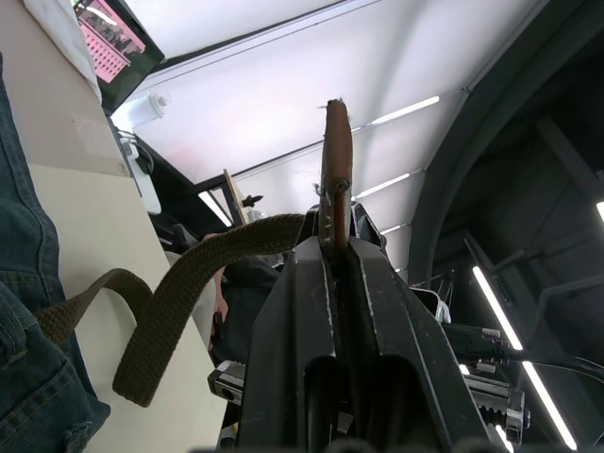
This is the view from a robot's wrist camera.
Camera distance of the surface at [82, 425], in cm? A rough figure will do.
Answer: 23 centimeters
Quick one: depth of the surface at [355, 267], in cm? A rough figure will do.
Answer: 8 centimeters
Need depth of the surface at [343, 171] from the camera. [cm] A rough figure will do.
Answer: 8 centimeters
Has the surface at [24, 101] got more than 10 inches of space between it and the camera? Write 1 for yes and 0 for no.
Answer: 1
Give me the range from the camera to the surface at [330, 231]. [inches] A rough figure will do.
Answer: 3 inches
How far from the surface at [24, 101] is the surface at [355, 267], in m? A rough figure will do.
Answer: 0.41 meters
